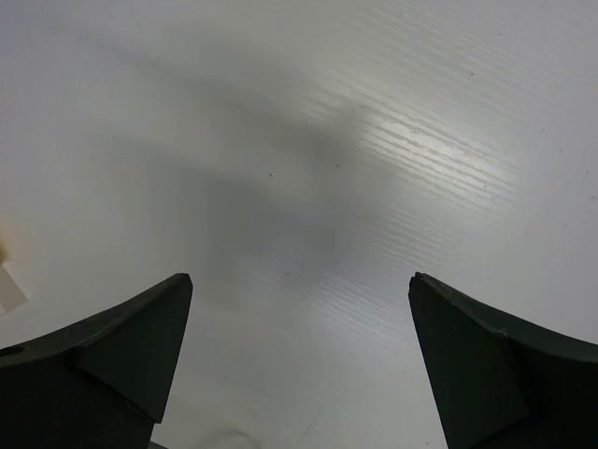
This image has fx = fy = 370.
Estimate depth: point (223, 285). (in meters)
About 0.249 meters.

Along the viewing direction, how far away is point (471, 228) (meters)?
About 0.223 meters.

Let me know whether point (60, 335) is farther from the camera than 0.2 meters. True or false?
False.

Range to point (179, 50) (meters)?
About 0.213 meters.

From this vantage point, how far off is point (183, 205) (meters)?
About 0.237 meters.

